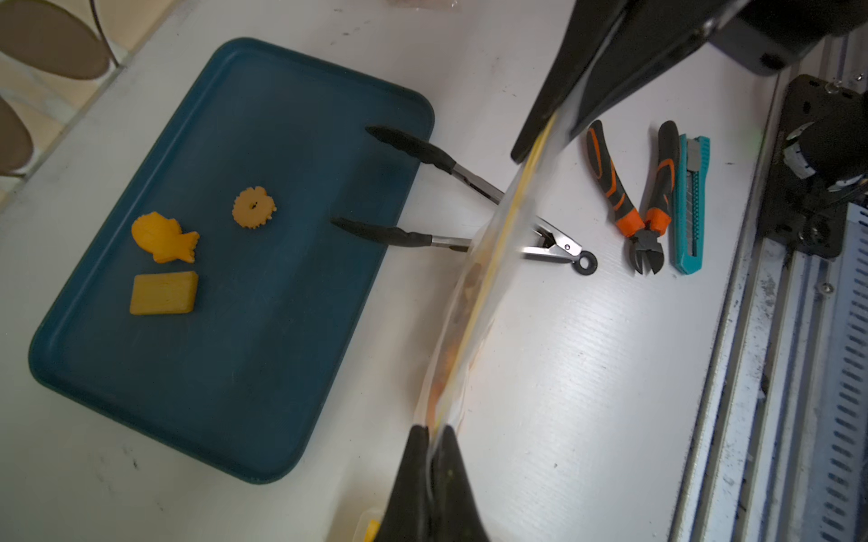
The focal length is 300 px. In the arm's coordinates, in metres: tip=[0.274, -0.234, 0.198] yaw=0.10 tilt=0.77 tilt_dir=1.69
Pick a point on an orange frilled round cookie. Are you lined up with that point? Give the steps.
Orange frilled round cookie: at (254, 207)
Going straight down, the gripper lands at: (435, 395)
Error right in the image ≈ -0.184 m
Error up in the image ≈ 0.169 m
Image right, in the arm's axes = (cos(yaw), sin(yaw)) = (cos(0.10), sin(0.10)) = (0.995, 0.100)
Image up, in the arm's axes = (-sin(yaw), cos(yaw)) = (-0.100, 0.995)
Move = error right × image right + error up × image up = -0.184 × (0.995, 0.100) + 0.169 × (-0.100, 0.995) = (-0.200, 0.150) m
Target = tip + move = (0.274, -0.234) + (-0.200, 0.150) = (0.074, -0.084) m
Distance to move = √((-0.200)² + 0.150²) = 0.250 m
Lined up (within 0.02 m)? 0.250 ≥ 0.02, so no
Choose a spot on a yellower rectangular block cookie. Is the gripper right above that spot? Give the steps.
Yellower rectangular block cookie: at (163, 292)
Going straight down, the gripper lands at: (435, 395)
Error right in the image ≈ -0.252 m
Error up in the image ≈ 0.085 m
Image right, in the arm's axes = (cos(yaw), sin(yaw)) = (cos(0.10), sin(0.10)) = (0.995, 0.100)
Image up, in the arm's axes = (-sin(yaw), cos(yaw)) = (-0.100, 0.995)
Move = error right × image right + error up × image up = -0.252 × (0.995, 0.100) + 0.085 × (-0.100, 0.995) = (-0.259, 0.059) m
Target = tip + move = (0.274, -0.234) + (-0.259, 0.059) = (0.015, -0.175) m
Distance to move = √((-0.259)² + 0.059²) = 0.266 m
Lined up (within 0.02 m)? 0.266 ≥ 0.02, so no
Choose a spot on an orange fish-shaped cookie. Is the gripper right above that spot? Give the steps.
Orange fish-shaped cookie: at (162, 237)
Going straight down, the gripper lands at: (435, 395)
Error right in the image ≈ -0.259 m
Error up in the image ≈ 0.133 m
Image right, in the arm's axes = (cos(yaw), sin(yaw)) = (cos(0.10), sin(0.10)) = (0.995, 0.100)
Image up, in the arm's axes = (-sin(yaw), cos(yaw)) = (-0.100, 0.995)
Move = error right × image right + error up × image up = -0.259 × (0.995, 0.100) + 0.133 × (-0.100, 0.995) = (-0.271, 0.106) m
Target = tip + move = (0.274, -0.234) + (-0.271, 0.106) = (0.003, -0.128) m
Distance to move = √((-0.271)² + 0.106²) = 0.291 m
Lined up (within 0.02 m)? 0.291 ≥ 0.02, so no
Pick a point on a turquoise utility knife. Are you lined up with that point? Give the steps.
Turquoise utility knife: at (691, 201)
Going straight down, the gripper lands at: (435, 395)
Error right in the image ≈ 0.262 m
Error up in the image ≈ 0.174 m
Image right, in the arm's axes = (cos(yaw), sin(yaw)) = (cos(0.10), sin(0.10)) = (0.995, 0.100)
Image up, in the arm's axes = (-sin(yaw), cos(yaw)) = (-0.100, 0.995)
Move = error right × image right + error up × image up = 0.262 × (0.995, 0.100) + 0.174 × (-0.100, 0.995) = (0.243, 0.199) m
Target = tip + move = (0.274, -0.234) + (0.243, 0.199) = (0.517, -0.035) m
Distance to move = √(0.243² + 0.199²) = 0.314 m
Lined up (within 0.02 m)? 0.314 ≥ 0.02, so no
